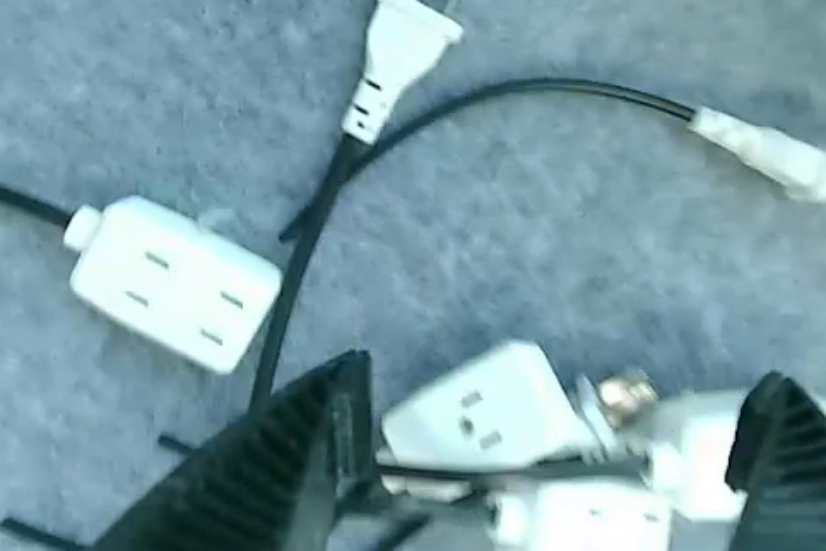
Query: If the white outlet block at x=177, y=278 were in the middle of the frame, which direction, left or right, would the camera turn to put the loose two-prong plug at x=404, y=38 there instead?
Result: Right.
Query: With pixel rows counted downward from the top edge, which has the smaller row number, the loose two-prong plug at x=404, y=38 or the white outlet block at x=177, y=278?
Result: The loose two-prong plug.
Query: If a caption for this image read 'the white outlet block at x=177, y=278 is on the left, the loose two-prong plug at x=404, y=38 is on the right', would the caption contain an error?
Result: No.
